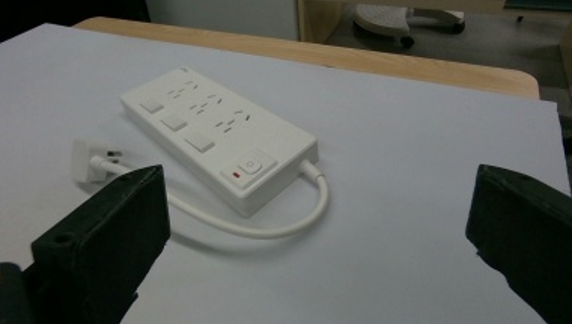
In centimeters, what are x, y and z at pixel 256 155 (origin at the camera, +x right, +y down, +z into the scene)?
(-2.4, -0.5, 26.6)

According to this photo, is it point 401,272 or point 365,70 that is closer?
point 401,272

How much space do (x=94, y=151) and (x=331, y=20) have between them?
1811 millimetres

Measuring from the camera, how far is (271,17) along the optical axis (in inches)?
59.39

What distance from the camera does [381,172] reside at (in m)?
0.276

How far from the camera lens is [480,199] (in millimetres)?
87

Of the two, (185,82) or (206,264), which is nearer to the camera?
(206,264)

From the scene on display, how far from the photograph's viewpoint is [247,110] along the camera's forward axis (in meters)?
0.313

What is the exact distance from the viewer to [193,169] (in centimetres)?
28.4

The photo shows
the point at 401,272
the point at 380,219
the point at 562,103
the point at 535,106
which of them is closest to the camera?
the point at 401,272

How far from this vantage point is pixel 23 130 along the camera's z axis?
364mm

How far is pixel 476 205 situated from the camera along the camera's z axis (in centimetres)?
8.9

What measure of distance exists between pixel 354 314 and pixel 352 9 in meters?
2.177

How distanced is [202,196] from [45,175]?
0.527 feet

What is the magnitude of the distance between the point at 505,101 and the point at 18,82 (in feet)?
1.998

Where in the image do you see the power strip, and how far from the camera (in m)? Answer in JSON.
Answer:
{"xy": [219, 139], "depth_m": 0.285}

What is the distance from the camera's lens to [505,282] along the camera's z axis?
0.202 metres

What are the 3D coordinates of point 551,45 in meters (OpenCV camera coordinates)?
(1.337, -0.584, 1.610)
